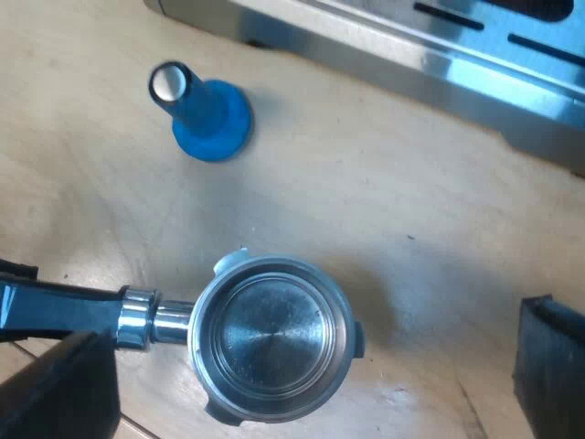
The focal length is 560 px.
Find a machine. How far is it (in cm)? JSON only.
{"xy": [411, 55], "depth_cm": 28.0}
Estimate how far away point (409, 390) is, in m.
0.313
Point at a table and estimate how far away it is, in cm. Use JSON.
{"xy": [411, 210], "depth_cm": 32.5}
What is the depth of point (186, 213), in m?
0.354
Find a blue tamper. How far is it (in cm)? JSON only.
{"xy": [206, 113], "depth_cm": 31.4}
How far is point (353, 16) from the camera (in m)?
0.288
